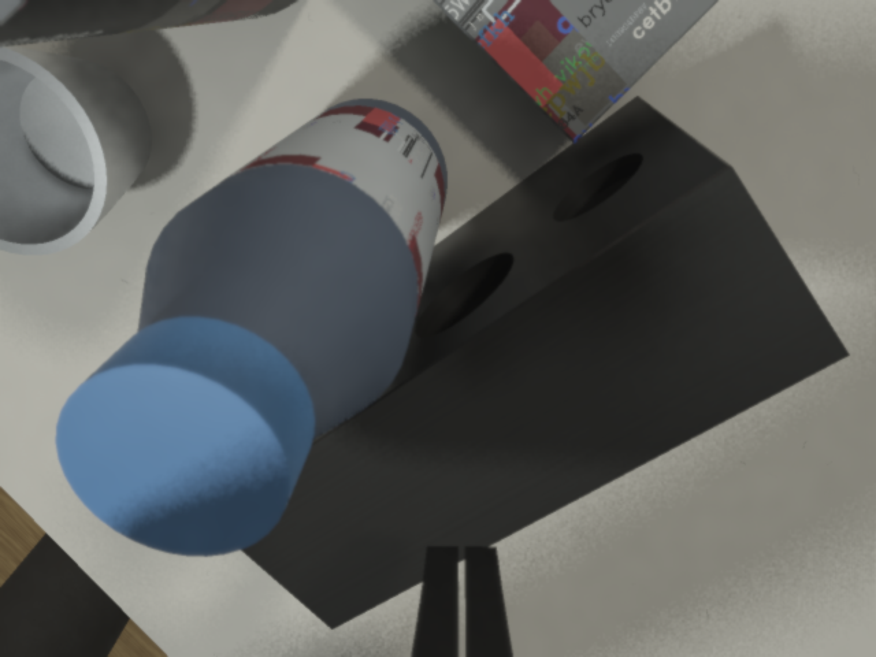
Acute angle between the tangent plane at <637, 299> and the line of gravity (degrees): 90
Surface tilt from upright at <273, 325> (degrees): 22
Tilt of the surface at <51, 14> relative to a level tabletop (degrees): 90
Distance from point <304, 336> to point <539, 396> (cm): 6.1
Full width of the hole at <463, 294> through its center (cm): 3.0
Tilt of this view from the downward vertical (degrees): 27
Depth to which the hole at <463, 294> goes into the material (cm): 0.8
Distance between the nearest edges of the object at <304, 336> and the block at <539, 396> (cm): 0.5
